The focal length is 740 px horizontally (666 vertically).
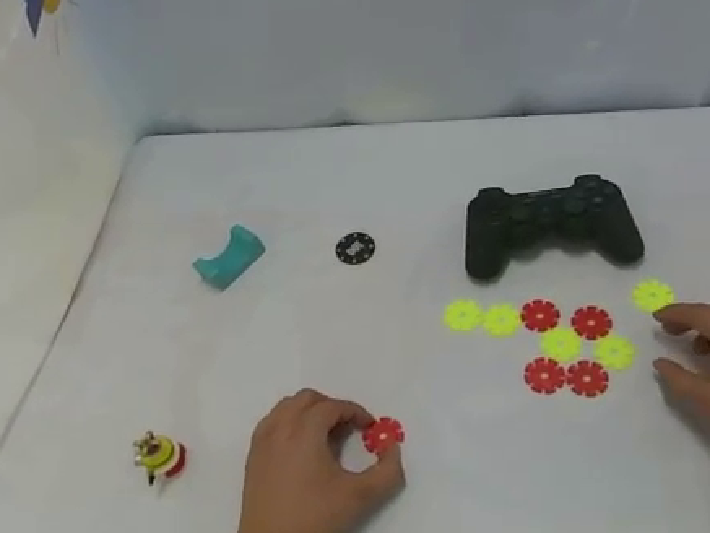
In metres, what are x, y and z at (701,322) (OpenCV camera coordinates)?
(0.251, 0.044, 0.537)

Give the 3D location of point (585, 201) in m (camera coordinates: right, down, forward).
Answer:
(0.198, -0.062, 0.628)

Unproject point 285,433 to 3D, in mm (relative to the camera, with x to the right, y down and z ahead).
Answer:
(-48, 127, 549)

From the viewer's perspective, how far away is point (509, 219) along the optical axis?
0.646m

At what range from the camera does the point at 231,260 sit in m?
0.720

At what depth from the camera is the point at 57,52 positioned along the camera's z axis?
0.646 m

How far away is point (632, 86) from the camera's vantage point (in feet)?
2.443

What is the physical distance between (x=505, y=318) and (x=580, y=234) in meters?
0.103

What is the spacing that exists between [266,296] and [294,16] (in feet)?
0.981

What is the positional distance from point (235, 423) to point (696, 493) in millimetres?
354

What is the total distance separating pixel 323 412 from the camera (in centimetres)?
57.5

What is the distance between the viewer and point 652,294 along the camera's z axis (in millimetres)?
625

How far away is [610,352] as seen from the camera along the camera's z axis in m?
0.608

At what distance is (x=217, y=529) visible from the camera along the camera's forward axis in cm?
59.9

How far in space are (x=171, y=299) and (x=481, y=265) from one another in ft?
0.961

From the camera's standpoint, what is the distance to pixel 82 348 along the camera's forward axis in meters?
0.711
